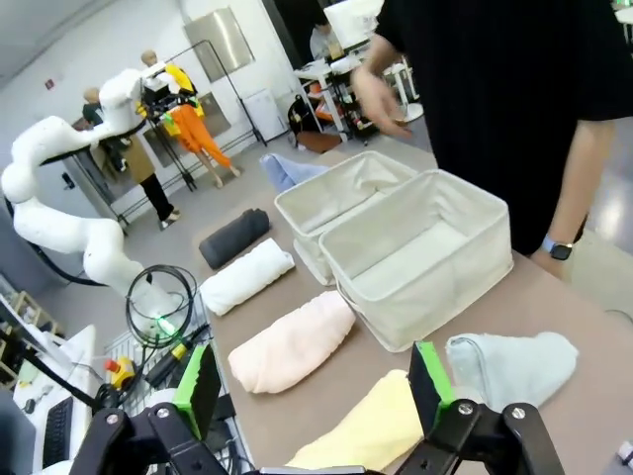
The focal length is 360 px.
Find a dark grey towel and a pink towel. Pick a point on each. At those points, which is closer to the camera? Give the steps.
Dark grey towel: pixel (242, 232), depth ≈ 96.3 cm
Pink towel: pixel (291, 348), depth ≈ 57.9 cm
Comparison: 57.9 < 96.3
Closer: pink towel
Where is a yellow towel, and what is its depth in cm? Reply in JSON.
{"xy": [381, 427], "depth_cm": 42.1}
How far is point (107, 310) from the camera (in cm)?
288.0
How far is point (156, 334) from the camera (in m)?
1.004
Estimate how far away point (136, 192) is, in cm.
409.3
